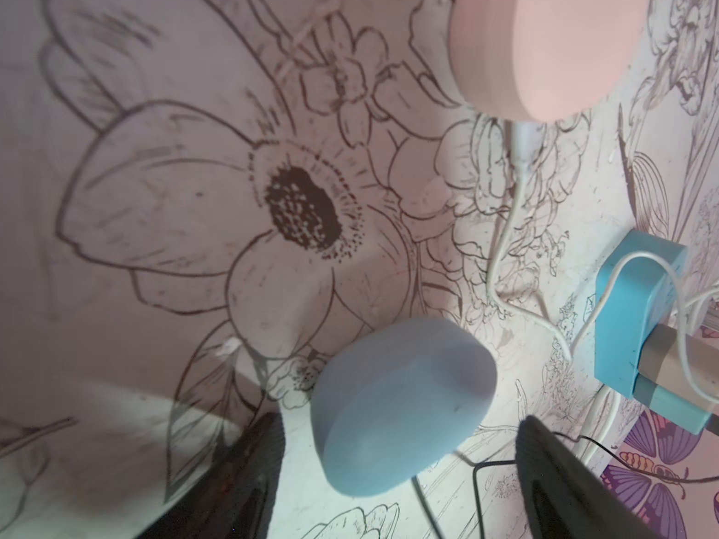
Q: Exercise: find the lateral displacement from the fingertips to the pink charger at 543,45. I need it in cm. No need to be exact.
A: right 3
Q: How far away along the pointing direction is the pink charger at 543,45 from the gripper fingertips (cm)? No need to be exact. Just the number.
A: 2
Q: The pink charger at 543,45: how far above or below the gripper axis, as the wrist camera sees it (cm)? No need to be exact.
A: up 10
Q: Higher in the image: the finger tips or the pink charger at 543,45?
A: the pink charger at 543,45
